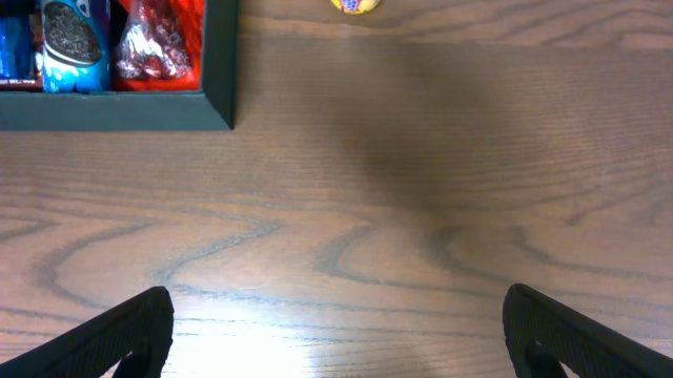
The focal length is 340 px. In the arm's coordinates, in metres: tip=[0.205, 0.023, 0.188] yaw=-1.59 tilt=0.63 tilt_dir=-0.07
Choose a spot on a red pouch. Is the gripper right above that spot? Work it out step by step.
Red pouch: at (158, 63)
Spot straight below the gripper: (324, 276)
Error right in the picture ~ -0.138 m
Error up in the picture ~ 0.169 m
Picture right, in the arm's axes = (cos(yaw), sin(yaw)) = (cos(-1.59), sin(-1.59)) = (-0.019, -1.000)
Picture up, in the arm's axes = (-sin(yaw), cos(yaw)) = (1.000, -0.019)
Move = error right * picture right + error up * picture up = -0.138 * (-0.019, -1.000) + 0.169 * (1.000, -0.019) = (0.172, 0.135) m
Target = tip + move = (0.205, 0.023) + (0.172, 0.135) = (0.377, 0.158) m
Length of the move = sqrt(0.172**2 + 0.135**2) = 0.219 m
Lined up (within 0.02 m)? 0.219 >= 0.02, so no
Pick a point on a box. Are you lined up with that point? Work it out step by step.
Box: at (197, 110)
Spot straight below the gripper: (324, 276)
Error right in the picture ~ -0.099 m
Error up in the picture ~ 0.124 m
Picture right, in the arm's axes = (cos(yaw), sin(yaw)) = (cos(-1.59), sin(-1.59)) = (-0.019, -1.000)
Picture up, in the arm's axes = (-sin(yaw), cos(yaw)) = (1.000, -0.019)
Move = error right * picture right + error up * picture up = -0.099 * (-0.019, -1.000) + 0.124 * (1.000, -0.019) = (0.126, 0.097) m
Target = tip + move = (0.205, 0.023) + (0.126, 0.097) = (0.331, 0.120) m
Length of the move = sqrt(0.126**2 + 0.097**2) = 0.159 m
Lined up (within 0.02 m)? 0.159 >= 0.02, so no
